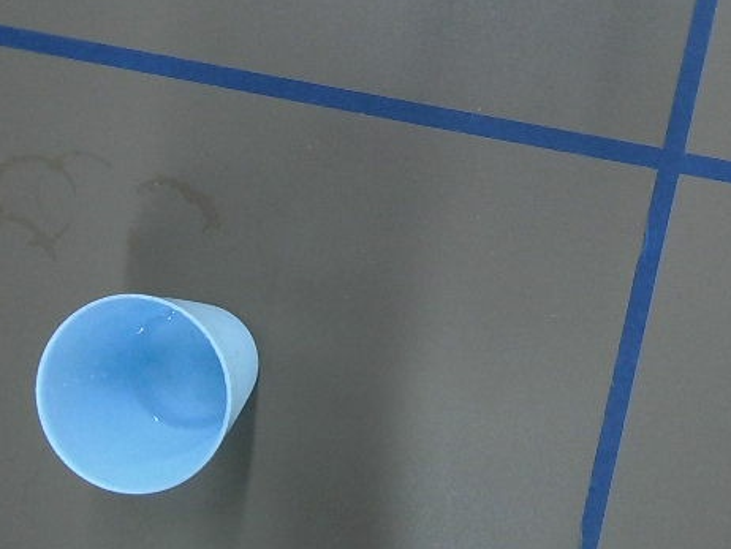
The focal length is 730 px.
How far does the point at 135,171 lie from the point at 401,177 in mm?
131

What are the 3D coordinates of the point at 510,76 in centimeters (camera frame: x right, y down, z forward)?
(6.9, -9.4, 34.3)

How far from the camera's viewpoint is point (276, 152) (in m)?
0.356

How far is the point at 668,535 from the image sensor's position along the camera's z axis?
1.129 ft

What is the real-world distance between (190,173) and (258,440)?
0.136 m

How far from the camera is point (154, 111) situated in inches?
14.22

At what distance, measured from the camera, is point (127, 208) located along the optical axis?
1.196ft

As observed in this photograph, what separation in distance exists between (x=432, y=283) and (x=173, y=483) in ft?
0.482

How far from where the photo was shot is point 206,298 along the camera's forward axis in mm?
362

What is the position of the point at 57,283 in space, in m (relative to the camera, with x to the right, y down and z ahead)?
(-0.153, 0.005, 0.370)

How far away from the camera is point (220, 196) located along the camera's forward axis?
35.9cm

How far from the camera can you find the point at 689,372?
1.116 ft

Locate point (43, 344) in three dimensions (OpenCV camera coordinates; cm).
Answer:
(-16.1, 3.5, 37.3)

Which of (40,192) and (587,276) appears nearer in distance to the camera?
(587,276)

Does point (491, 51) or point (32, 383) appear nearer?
point (491, 51)

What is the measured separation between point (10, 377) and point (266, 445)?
135 mm

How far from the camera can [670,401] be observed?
342mm

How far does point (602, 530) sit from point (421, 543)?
0.087 m

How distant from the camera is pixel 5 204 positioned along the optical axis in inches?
14.61

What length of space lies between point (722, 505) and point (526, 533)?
0.094 metres

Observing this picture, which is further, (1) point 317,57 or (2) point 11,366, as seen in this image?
(2) point 11,366
